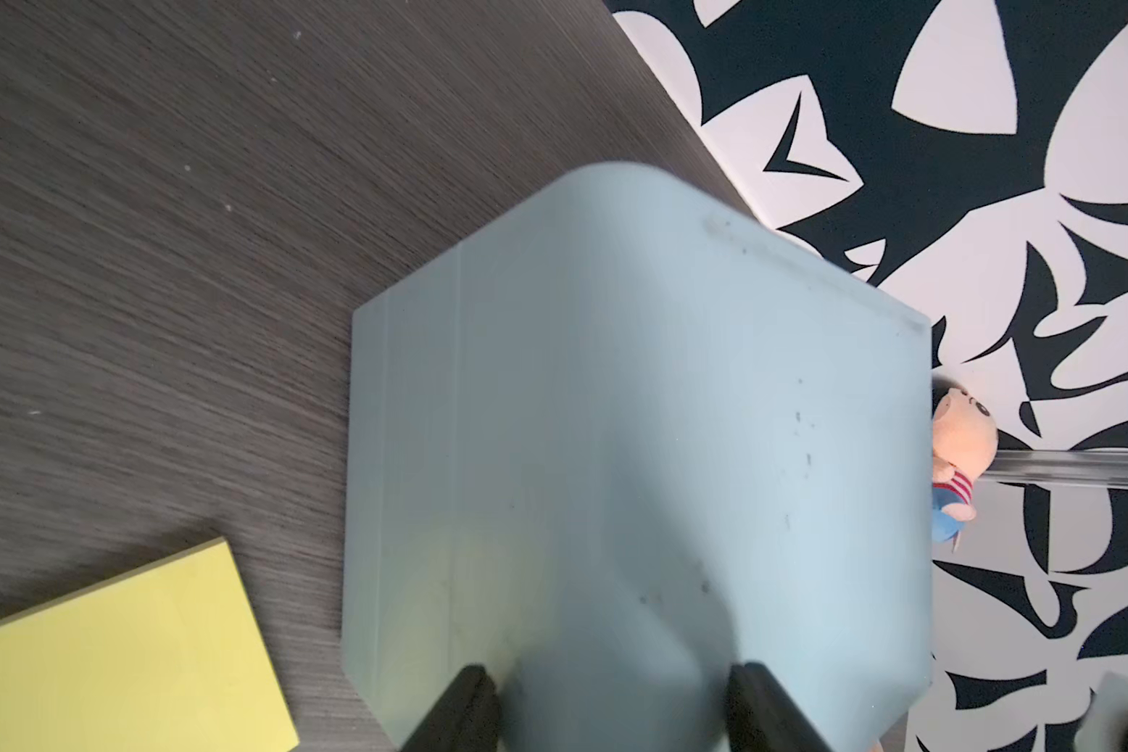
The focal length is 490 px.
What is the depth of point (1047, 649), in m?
0.619
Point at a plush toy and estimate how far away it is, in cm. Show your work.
Location: (965, 427)
Edge pixels: (963, 525), (965, 390)
Size in pixels = sqrt((965 - 963)^2 + (525 - 390)^2) = 135 px
True size ≈ 14.5 cm
Depth = focal length * true size / size in pixels = 490 * 14.5 / 135 = 52.6 cm
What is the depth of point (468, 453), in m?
0.103
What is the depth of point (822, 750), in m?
0.071
